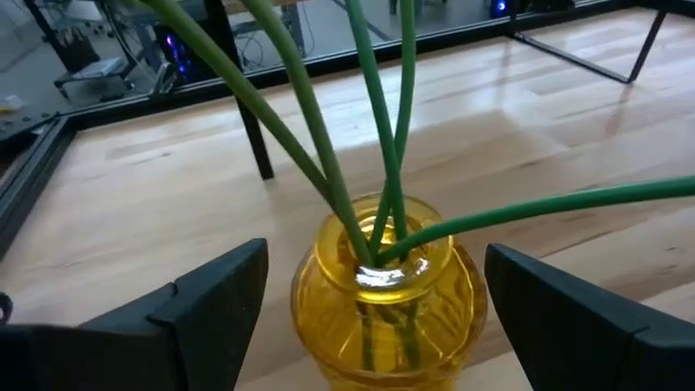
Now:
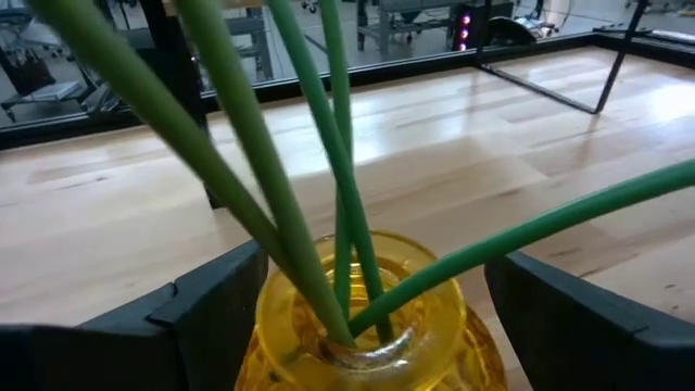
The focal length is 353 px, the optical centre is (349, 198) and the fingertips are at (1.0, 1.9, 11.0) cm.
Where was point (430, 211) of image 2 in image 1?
[454, 181]
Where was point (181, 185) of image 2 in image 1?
[235, 158]
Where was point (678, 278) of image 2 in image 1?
[681, 241]
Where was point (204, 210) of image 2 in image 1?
[256, 180]
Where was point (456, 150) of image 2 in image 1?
[483, 123]
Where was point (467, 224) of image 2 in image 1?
[487, 192]
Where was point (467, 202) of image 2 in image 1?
[489, 173]
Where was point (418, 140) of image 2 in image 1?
[447, 114]
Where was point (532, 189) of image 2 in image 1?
[553, 160]
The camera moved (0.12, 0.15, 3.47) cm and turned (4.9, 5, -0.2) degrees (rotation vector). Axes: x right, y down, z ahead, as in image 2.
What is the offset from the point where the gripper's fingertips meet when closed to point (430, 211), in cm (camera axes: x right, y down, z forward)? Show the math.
Same point in image 1: (454, 181)
Lens distortion: small
Corrected for the turn = (454, 181) rotated by (-4.9, -5, 0.2) degrees = (421, 212)
Parallax in x = 421 - 430 = -9 px, too small to triangulate
Depth by eye: about 25.8 cm
Right of the camera = (x - centre x) * depth / focal length = (430 - 349) * 25.8 / 353 = 5.9 cm
Down from the camera = (y - centre y) * depth / focal length = (211 - 198) * 25.8 / 353 = 1.0 cm
Offset = (right, down, depth) - fingertips = (5.9, 1.0, 25.8) - (1.0, 1.9, 11.0) = (4.9, -0.9, 14.8) cm
If I closed now, would that point be between the fingertips? no
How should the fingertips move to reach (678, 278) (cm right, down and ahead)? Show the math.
Same point in image 1: (681, 241)
Lens distortion: small
Corrected for the turn = (681, 241) rotated by (-4.9, -5, 0.2) degrees = (631, 269)
Parallax in x = 631 - 678 = -47 px
Pixels from centre = 631 - 349 = 282 px
Depth = (focal length * move right - pixels from centre * move ahead) / parallax = (353 * 0.12 - 282 * 3.47) / (-47) = (42.36 - 978.54) / (-47) = -936.18 / (-47) = 19.9 cm
Right of the camera: about 18.8 cm
Down from the camera: about 4.6 cm
Offset = (right, down, depth) - fingertips = (18.8, 4.6, 19.9) - (1.0, 1.9, 11.0) = (17.8, 2.7, 8.9) cm
If I closed now, would that point be between the fingertips? no
